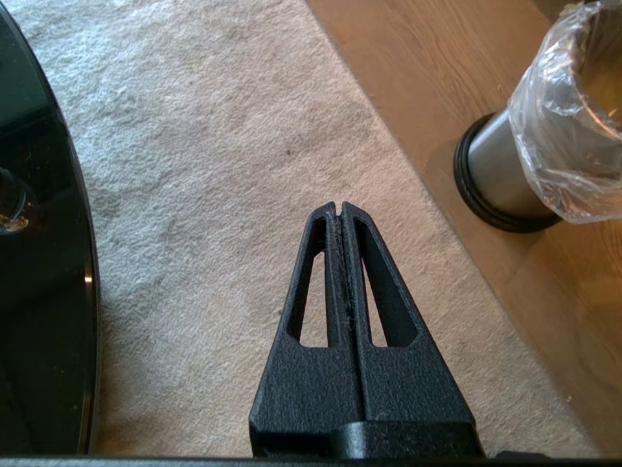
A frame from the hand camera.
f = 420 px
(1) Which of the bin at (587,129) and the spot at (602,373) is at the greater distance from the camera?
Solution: the spot at (602,373)
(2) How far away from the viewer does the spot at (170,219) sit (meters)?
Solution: 0.728 meters
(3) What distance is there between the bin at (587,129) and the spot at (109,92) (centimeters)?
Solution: 76.6 centimeters
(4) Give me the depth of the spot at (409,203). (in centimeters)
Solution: 76.2 centimeters
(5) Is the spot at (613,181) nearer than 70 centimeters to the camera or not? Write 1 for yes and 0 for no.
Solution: 1
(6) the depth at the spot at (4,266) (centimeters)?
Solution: 26.6 centimeters
